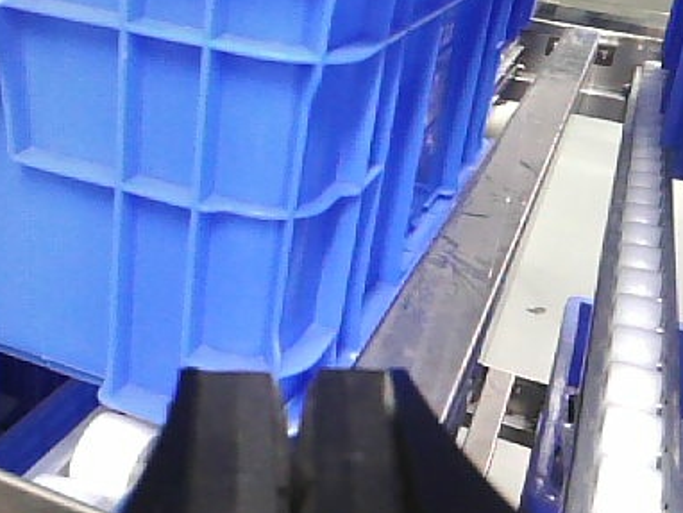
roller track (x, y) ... (633, 331)
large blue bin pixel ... (115, 63)
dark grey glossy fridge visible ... false
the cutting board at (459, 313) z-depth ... not in the image
